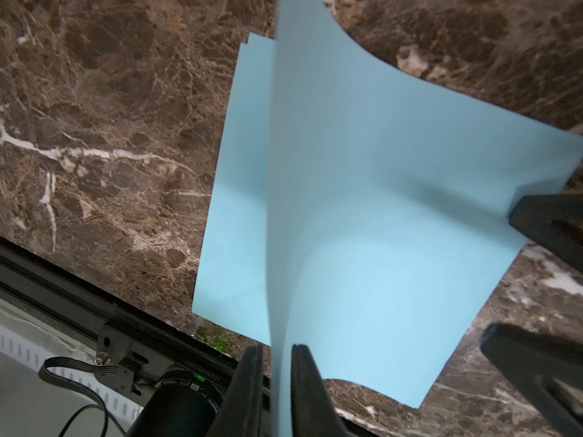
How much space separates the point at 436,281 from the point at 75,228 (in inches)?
11.02

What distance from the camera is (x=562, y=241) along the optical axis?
0.405ft

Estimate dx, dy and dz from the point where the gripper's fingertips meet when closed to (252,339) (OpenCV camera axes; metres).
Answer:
(-0.026, 0.042, 0.102)

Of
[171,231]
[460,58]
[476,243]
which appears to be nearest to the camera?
[460,58]

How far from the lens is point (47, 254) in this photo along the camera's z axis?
0.689 feet

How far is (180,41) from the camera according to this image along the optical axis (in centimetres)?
14.9

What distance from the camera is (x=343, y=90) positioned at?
143 millimetres

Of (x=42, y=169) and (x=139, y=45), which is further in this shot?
(x=42, y=169)

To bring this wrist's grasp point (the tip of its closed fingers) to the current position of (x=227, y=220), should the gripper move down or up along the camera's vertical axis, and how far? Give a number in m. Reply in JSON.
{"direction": "up", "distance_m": 0.049}

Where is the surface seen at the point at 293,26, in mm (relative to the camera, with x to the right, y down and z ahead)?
(1, -101, 138)

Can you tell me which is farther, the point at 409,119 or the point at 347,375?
the point at 347,375

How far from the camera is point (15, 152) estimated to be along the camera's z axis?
18.8cm

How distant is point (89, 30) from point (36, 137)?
0.093 m

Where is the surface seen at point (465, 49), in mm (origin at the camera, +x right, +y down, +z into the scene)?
(88, -81, 131)

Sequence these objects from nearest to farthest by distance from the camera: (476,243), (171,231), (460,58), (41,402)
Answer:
(460,58) < (476,243) < (171,231) < (41,402)

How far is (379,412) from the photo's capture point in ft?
0.641

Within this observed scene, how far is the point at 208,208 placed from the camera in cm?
17.3

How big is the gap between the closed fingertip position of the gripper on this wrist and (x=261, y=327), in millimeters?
103

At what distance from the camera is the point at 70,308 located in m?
0.218

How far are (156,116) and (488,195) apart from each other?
0.696 feet

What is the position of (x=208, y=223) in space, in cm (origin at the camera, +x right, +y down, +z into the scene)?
(-6.1, 0.3, 17.5)

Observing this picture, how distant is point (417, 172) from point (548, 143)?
0.205ft

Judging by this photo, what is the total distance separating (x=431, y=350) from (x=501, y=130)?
0.135 m

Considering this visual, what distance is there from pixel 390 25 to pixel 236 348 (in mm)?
231

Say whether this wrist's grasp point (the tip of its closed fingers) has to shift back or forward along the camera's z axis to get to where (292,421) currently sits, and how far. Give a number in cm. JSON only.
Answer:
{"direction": "back", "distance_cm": 2.9}

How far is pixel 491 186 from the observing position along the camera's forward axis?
0.145m

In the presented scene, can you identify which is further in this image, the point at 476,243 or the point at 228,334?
the point at 228,334
